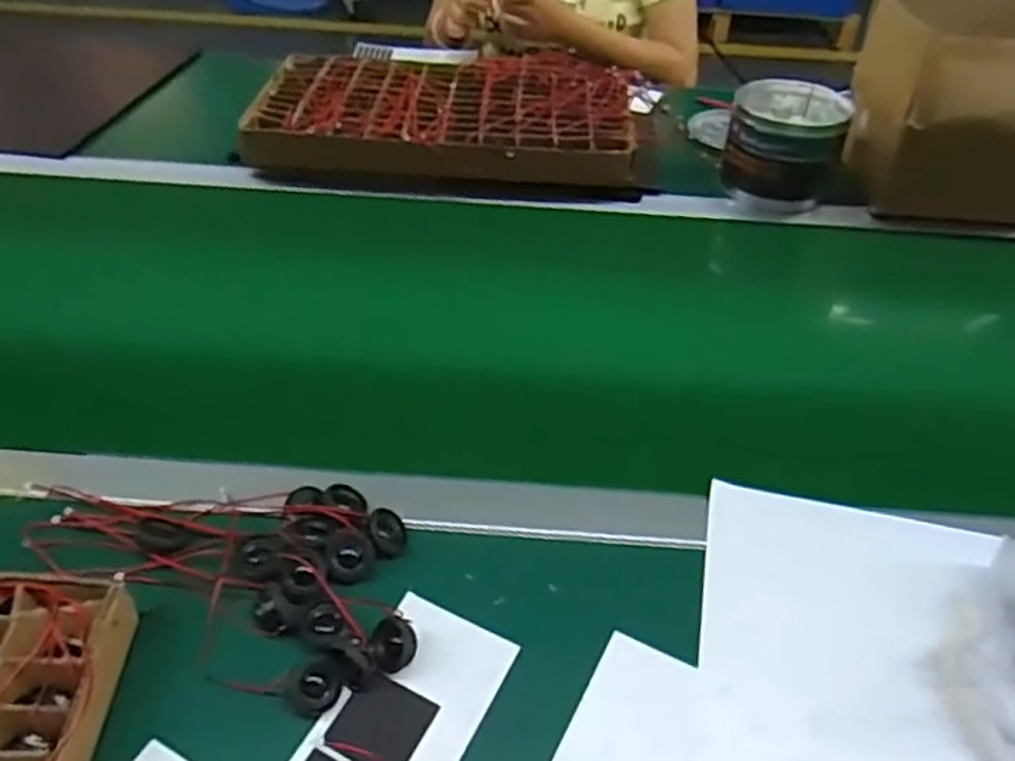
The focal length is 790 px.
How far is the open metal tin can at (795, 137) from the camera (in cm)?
91.2
